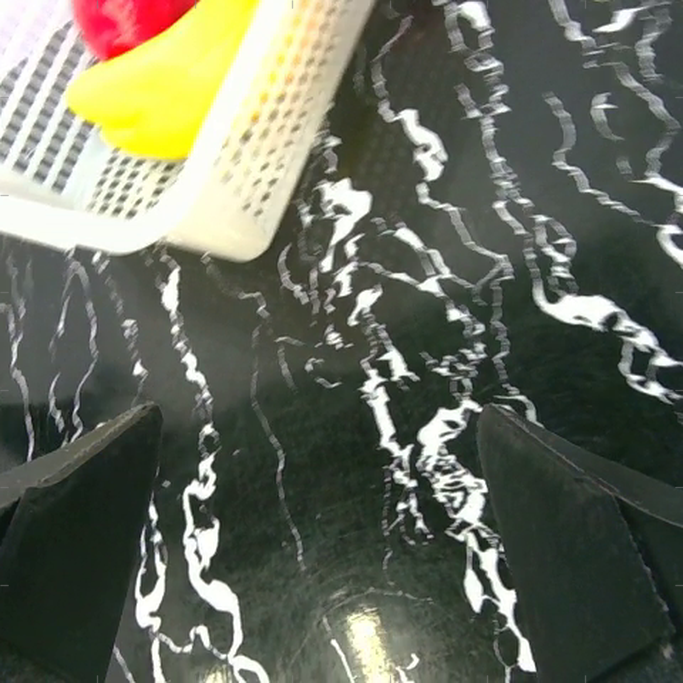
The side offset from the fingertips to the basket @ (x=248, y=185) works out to 3.5 cm to the left.
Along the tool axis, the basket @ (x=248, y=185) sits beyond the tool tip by 15.9 cm.
